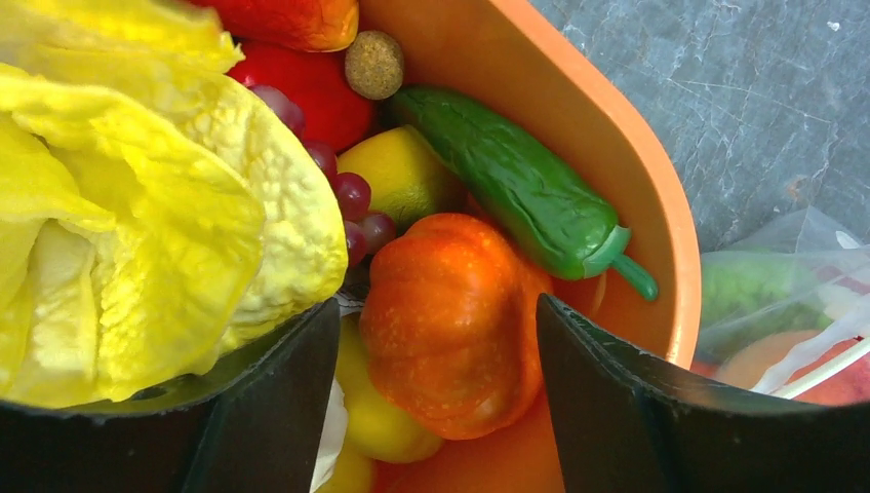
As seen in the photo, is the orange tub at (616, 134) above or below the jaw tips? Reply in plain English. In the photo, the orange tub at (616, 134) is above the jaw tips.
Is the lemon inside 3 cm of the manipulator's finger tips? No.
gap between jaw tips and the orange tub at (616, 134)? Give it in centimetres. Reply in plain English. It's 7.7 cm.
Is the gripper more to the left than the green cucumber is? Yes.
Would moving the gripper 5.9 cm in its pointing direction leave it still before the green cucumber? No.
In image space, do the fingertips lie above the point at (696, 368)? Yes.
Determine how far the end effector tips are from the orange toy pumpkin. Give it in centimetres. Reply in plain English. I'd put it at 1.3 cm.
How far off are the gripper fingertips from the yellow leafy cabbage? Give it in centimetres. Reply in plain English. 8.5 cm away.
